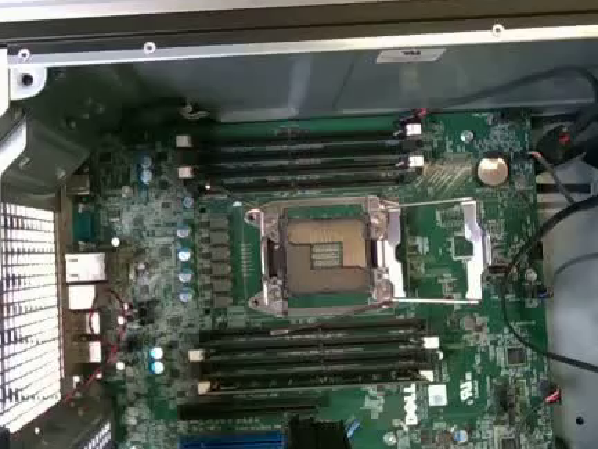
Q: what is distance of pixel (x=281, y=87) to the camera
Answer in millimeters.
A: Maybe 295 millimeters.
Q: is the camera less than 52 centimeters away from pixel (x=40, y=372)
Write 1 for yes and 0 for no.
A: 1
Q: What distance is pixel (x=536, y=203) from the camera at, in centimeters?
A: Depth: 36.7 centimeters.
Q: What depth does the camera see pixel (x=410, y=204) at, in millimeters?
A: 363 millimeters or so.
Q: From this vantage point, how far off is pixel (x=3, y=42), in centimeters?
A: Looks like 20.6 centimeters.
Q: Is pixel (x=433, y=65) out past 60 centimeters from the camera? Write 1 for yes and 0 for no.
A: 0
